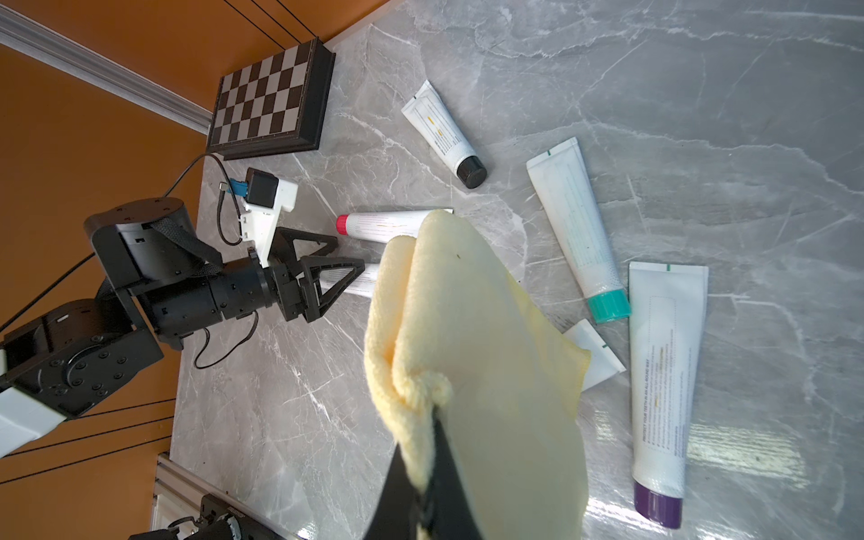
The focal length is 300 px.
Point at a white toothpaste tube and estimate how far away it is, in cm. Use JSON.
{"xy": [424, 111], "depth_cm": 38.0}
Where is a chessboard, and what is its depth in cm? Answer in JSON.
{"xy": [271, 98], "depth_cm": 53.1}
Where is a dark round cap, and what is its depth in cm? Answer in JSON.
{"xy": [472, 173], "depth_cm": 31.8}
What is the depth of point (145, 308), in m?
0.289
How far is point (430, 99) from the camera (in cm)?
38.1
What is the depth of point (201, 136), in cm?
75.5
